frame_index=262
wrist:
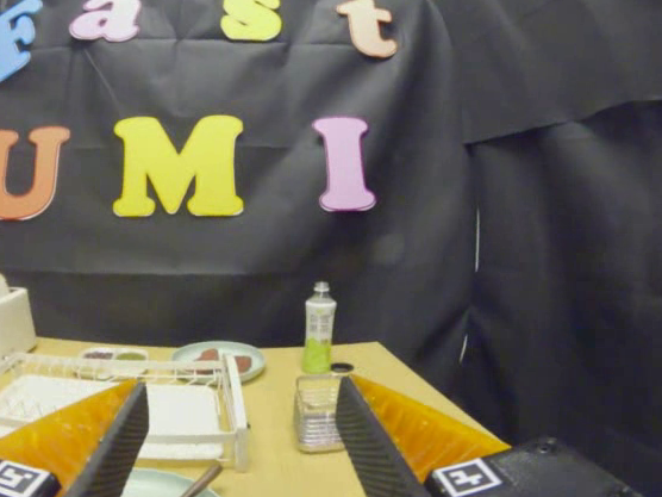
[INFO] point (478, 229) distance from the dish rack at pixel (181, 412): 99.6 cm
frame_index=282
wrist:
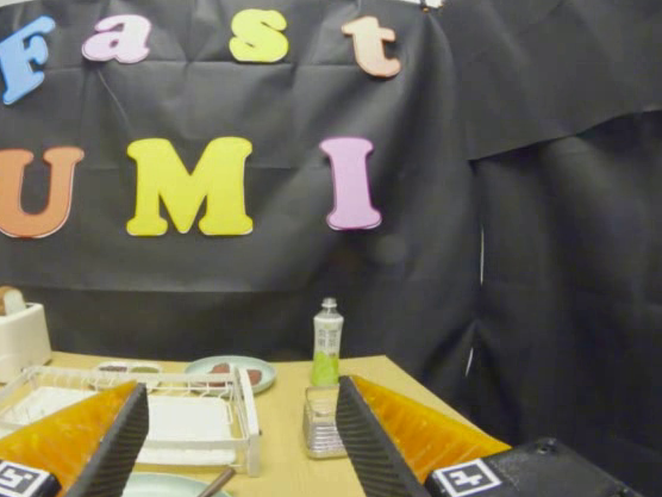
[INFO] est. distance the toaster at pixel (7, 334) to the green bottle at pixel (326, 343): 65.0 cm
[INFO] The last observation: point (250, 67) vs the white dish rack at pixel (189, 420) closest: the white dish rack at pixel (189, 420)
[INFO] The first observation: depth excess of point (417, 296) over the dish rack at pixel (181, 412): 60.4 cm
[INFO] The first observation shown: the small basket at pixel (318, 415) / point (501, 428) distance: 77.9 cm
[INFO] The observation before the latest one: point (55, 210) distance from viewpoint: 81.6 cm
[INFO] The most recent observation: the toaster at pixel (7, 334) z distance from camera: 52.6 cm
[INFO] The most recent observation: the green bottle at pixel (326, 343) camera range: 76.7 cm
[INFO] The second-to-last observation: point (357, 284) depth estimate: 107.8 cm
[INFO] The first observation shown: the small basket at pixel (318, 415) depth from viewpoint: 46.0 cm
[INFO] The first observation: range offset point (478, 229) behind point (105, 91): 30.3 cm
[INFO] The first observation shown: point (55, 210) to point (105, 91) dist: 41.0 cm
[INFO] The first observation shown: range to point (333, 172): 104.2 cm
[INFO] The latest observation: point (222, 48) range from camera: 100.4 cm
